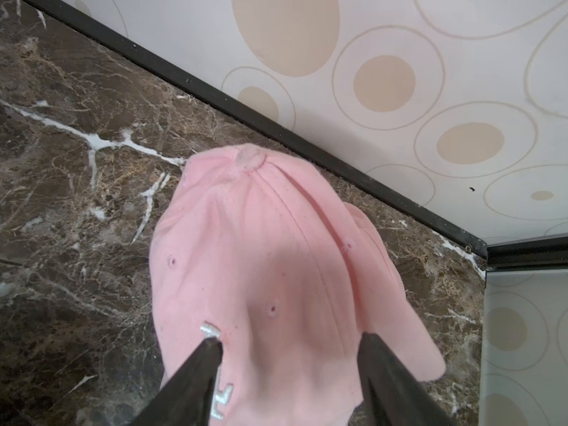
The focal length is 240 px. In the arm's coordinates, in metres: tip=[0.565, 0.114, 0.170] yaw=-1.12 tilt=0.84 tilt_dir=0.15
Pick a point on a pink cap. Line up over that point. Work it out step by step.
Pink cap: pixel (274, 272)
Spot straight below the gripper: (243, 317)
Offset right in the picture ≈ -0.007 m (measured parallel to the ground, though from here the point appears right of the landing spot)
Offset up in the picture ≈ 0.028 m
Picture right, in the arm's axes = (cos(yaw), sin(yaw)) = (cos(-1.12), sin(-1.12)) = (0.436, -0.900)
Picture up, in the arm's axes = (-sin(yaw), cos(yaw)) = (0.900, 0.436)
Move = offset right × picture right + offset up × picture up = -0.007 × (0.436, -0.900) + 0.028 × (0.900, 0.436) = (0.022, 0.019) m
Target = tip + move = (0.565, 0.114) + (0.022, 0.019) = (0.587, 0.133) m
Length of the move = √(0.022² + 0.019²) = 0.029 m
Lined up already (within 0.02 m)? 0.029 ≥ 0.02, so no
